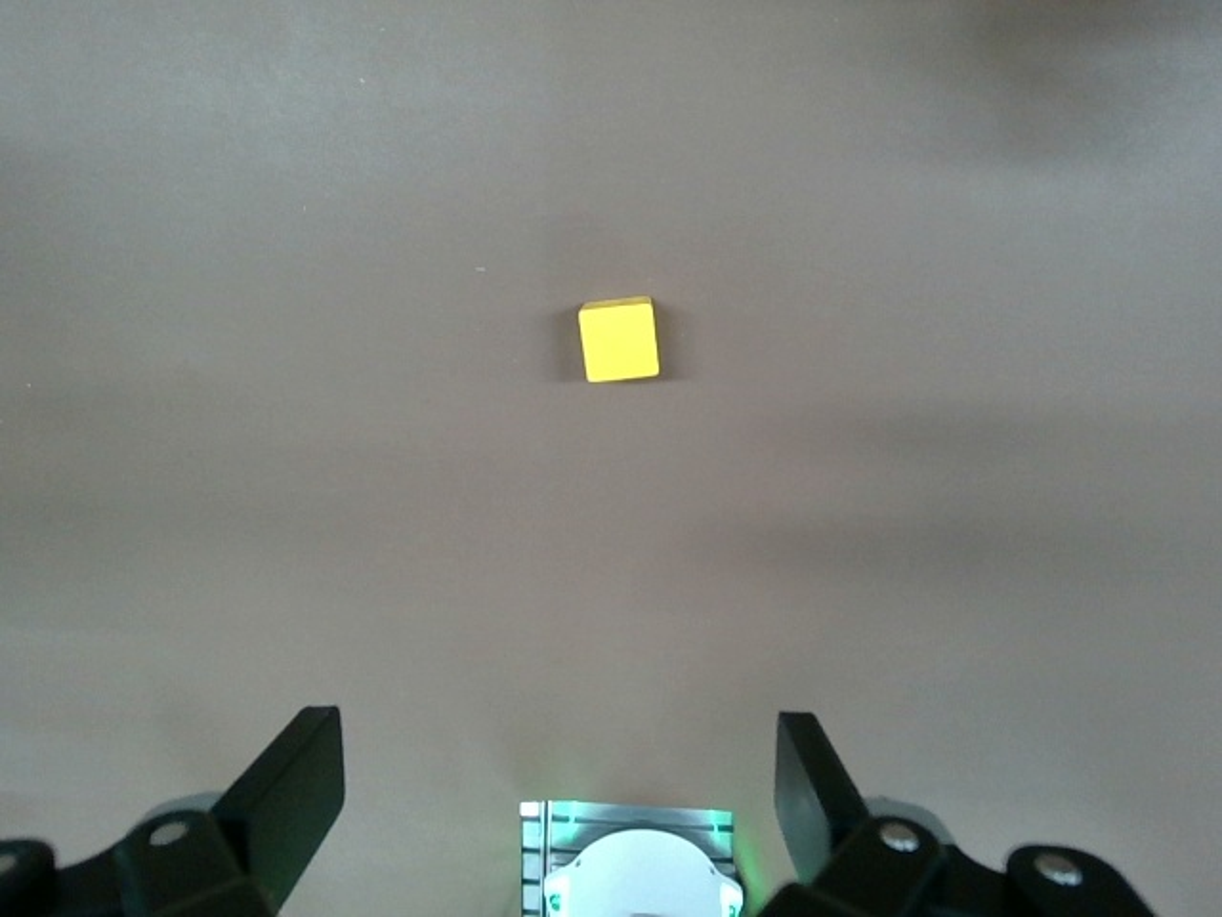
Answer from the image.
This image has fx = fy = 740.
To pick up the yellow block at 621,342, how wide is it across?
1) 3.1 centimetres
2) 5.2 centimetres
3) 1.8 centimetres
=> 2) 5.2 centimetres
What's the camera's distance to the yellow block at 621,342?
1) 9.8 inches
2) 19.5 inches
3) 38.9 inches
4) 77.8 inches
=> 2) 19.5 inches
